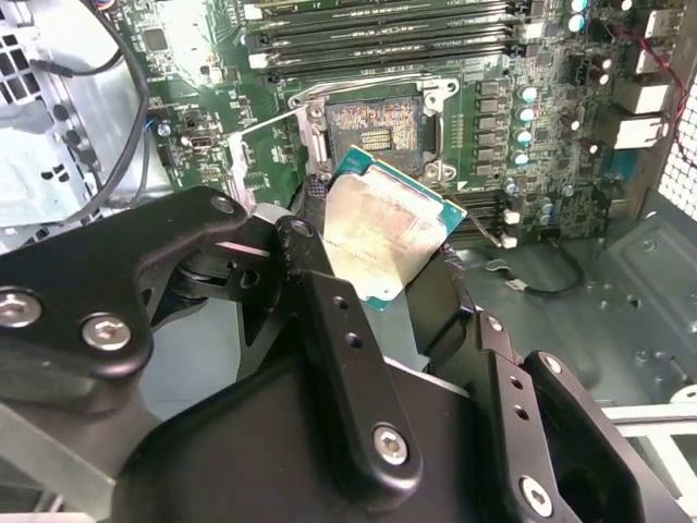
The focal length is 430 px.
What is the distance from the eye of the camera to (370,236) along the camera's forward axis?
146 millimetres

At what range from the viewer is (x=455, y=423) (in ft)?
0.27

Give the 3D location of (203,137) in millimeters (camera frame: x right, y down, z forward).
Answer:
(-88, -75, 264)

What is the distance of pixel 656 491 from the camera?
8.2 cm

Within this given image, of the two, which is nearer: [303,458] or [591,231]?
[303,458]

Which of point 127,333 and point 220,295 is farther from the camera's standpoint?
point 220,295

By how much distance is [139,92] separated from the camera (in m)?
0.25

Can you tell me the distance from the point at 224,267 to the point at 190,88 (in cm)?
20.0

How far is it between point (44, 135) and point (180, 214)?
154 millimetres

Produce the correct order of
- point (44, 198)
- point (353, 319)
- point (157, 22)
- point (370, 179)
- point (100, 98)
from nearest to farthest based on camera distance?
point (353, 319)
point (370, 179)
point (44, 198)
point (157, 22)
point (100, 98)

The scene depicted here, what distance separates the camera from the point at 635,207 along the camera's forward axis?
10.70 inches

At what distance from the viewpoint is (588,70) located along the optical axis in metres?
0.24

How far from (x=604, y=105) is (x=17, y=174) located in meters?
0.33

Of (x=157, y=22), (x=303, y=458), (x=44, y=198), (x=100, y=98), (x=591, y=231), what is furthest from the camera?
(x=591, y=231)

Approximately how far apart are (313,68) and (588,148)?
176 mm

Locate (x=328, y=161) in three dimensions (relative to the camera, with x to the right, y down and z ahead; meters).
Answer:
(-0.012, -0.063, 0.280)

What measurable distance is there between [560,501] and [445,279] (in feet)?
0.25

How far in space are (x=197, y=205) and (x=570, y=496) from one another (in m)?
0.10

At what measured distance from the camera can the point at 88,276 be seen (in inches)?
2.65

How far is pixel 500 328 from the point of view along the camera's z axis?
0.12 m

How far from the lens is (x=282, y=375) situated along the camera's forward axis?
0.240 feet

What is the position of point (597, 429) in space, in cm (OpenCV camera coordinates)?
(5.4, 3.7, 9.2)

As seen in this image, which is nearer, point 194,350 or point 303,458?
point 303,458
